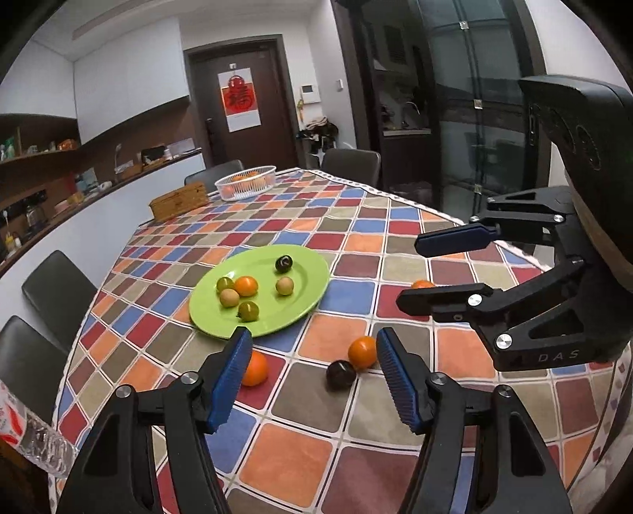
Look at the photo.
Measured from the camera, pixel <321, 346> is 26.9 centimeters away.
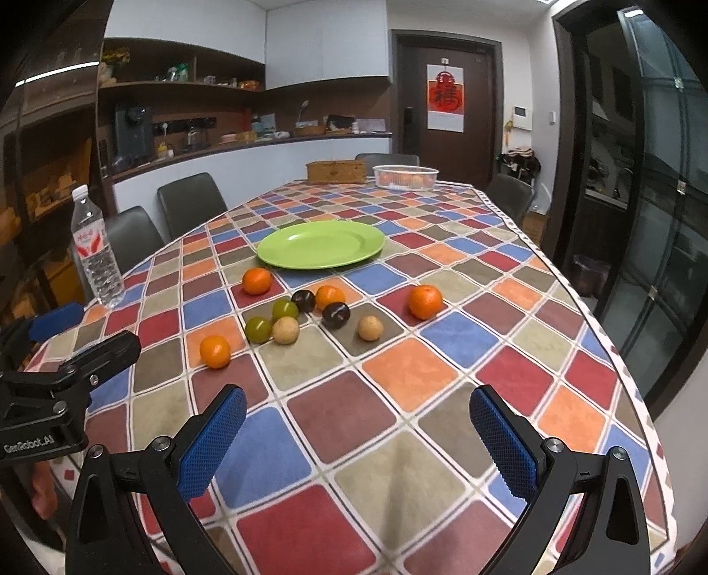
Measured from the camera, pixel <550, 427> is 17.3 centimeters away.
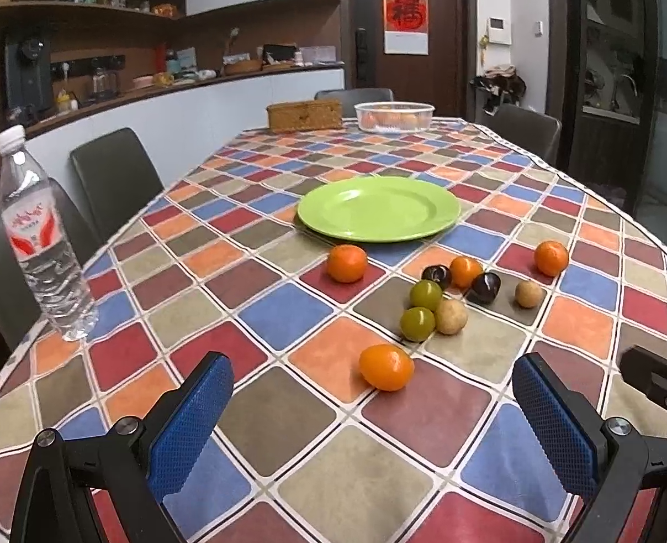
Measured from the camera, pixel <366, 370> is 22.1 centimeters away.
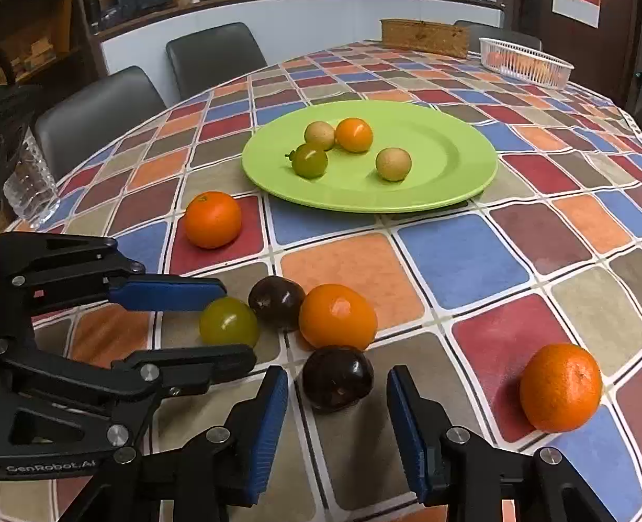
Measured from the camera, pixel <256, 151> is 27.1 centimeters away.
